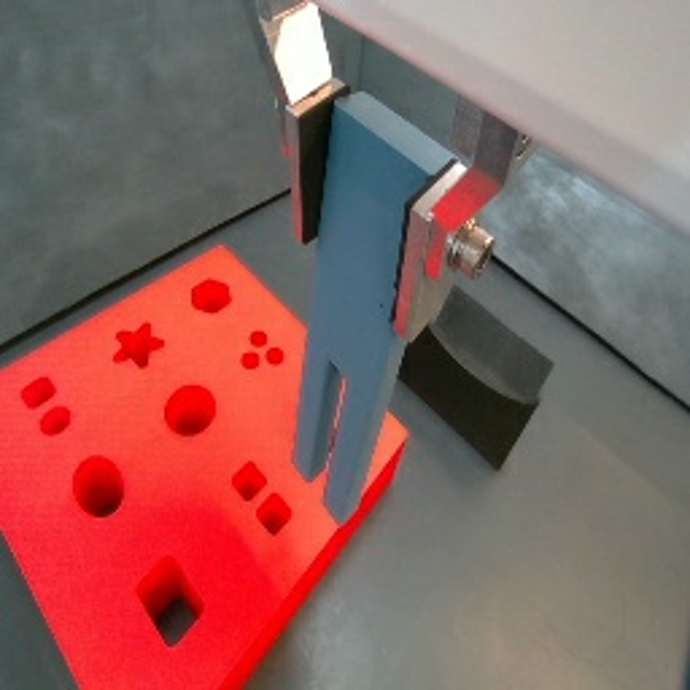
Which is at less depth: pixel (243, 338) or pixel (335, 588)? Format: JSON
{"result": "pixel (335, 588)"}

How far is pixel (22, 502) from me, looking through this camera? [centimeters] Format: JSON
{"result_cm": 25.2}

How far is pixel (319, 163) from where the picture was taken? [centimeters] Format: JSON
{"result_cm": 13.9}

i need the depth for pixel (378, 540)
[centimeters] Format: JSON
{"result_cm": 33.1}

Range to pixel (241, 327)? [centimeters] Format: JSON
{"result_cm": 35.8}

